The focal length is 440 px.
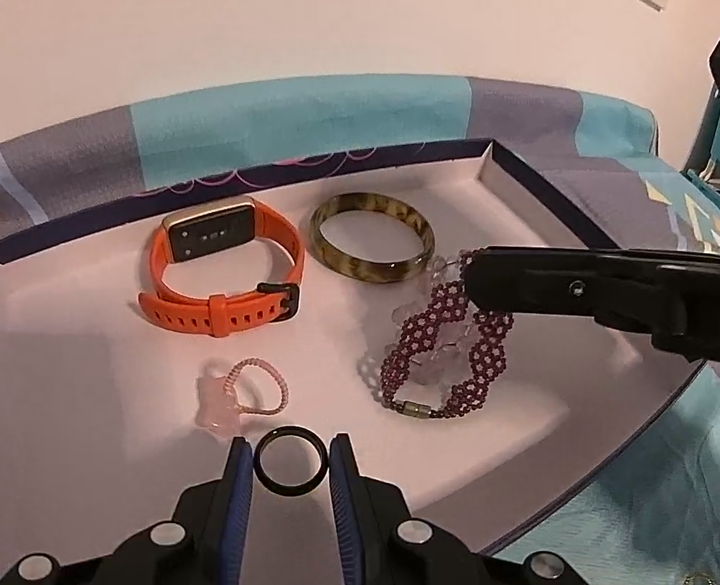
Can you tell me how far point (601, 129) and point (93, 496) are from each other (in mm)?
553

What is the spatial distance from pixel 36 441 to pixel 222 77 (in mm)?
231

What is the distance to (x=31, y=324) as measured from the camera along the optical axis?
0.153 meters

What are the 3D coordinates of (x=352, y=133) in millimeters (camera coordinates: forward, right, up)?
(295, -2, 111)

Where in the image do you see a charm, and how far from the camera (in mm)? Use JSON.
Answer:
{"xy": [241, 391], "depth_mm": 150}

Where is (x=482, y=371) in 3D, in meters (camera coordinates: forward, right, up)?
(0.150, 0.044, -0.027)

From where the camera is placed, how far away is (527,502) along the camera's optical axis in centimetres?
13.7

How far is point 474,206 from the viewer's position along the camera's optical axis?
0.851 ft

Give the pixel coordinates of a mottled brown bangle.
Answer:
[368,238]

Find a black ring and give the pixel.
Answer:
(288, 460)

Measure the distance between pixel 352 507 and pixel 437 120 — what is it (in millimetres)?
305

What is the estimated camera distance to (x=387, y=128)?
12.04 inches

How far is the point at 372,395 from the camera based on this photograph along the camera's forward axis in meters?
0.159

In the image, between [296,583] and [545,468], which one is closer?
[296,583]

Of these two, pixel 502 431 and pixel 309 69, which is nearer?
pixel 502 431

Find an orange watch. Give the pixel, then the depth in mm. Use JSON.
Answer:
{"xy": [227, 268], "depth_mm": 192}

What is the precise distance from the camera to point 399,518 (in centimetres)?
8.3

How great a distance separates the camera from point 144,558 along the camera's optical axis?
60 millimetres

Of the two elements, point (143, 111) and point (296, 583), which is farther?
point (143, 111)

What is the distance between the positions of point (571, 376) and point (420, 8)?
0.871 ft

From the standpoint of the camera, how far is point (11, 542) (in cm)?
8.6

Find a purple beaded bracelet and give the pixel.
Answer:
[449,347]
